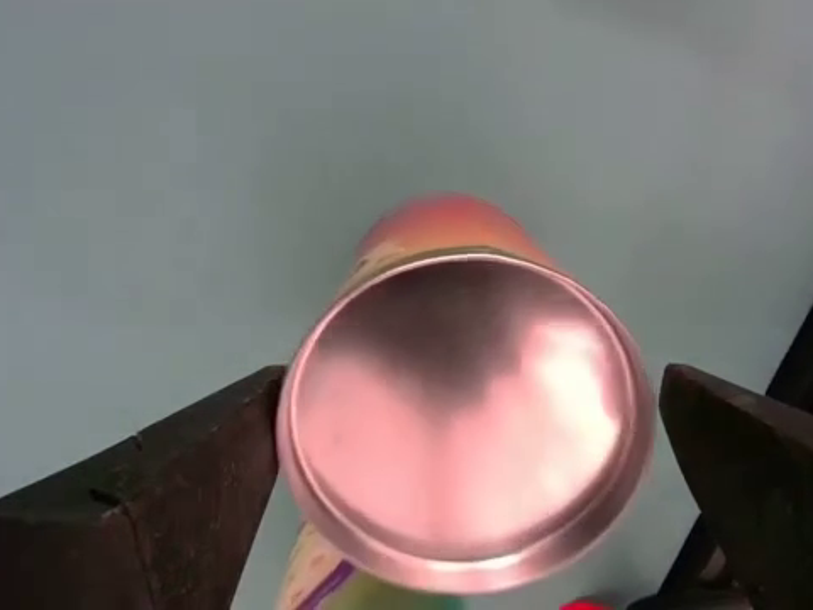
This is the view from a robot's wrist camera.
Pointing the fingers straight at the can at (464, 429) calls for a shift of 0.5 centimetres left and 0.5 centimetres down.
